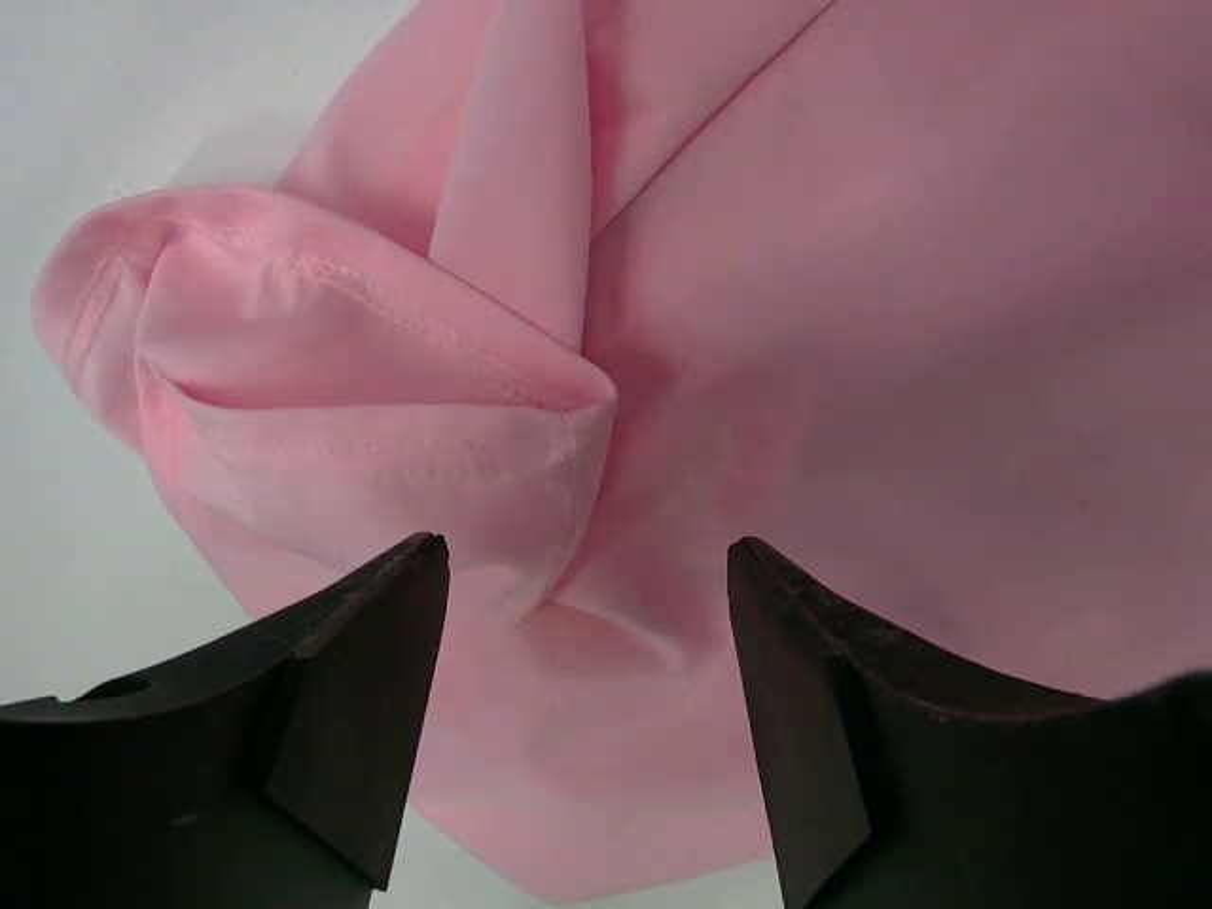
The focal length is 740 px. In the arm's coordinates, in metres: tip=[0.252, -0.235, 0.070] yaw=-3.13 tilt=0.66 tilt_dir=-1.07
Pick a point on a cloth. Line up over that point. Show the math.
Cloth: pixel (612, 288)
Going straight down, the gripper lands at: (656, 470)
Gap right in the image ~ -0.010 m
Gap up in the image ~ 0.047 m
Image right, in the arm's axes = (cos(yaw), sin(yaw)) = (cos(-3.13), sin(-3.13)) = (-1.000, -0.012)
Image up, in the arm's axes = (-sin(yaw), cos(yaw)) = (0.012, -1.000)
Move = gap right * image right + gap up * image up = -0.010 * (-1.000, -0.012) + 0.047 * (0.012, -1.000) = (0.011, -0.047) m
Target = tip + move = (0.252, -0.235) + (0.011, -0.047) = (0.263, -0.282) m
Distance to move = sqrt(0.011**2 + (-0.047)**2) = 0.048 m
Already lined up (within 0.02 m)? 0.048 >= 0.02, so no
